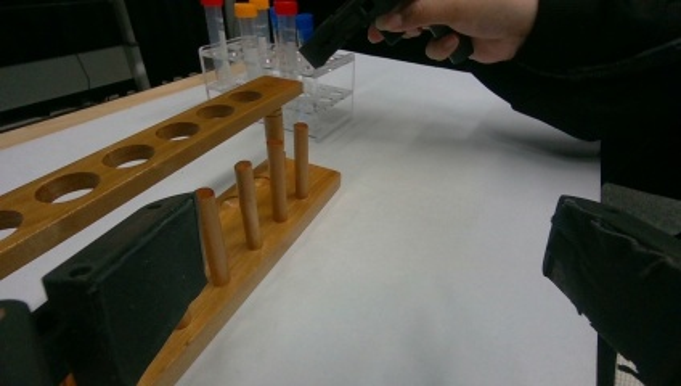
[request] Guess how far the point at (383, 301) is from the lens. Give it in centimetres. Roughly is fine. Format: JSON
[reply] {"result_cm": 20}
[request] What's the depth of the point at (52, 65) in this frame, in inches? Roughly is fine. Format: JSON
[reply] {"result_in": 55}
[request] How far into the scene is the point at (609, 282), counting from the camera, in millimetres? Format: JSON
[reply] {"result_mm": 69}
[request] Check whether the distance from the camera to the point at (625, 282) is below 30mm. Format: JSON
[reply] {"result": false}
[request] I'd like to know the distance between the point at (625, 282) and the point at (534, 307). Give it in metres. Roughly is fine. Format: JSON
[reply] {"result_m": 0.16}
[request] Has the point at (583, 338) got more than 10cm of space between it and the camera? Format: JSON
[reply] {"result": true}
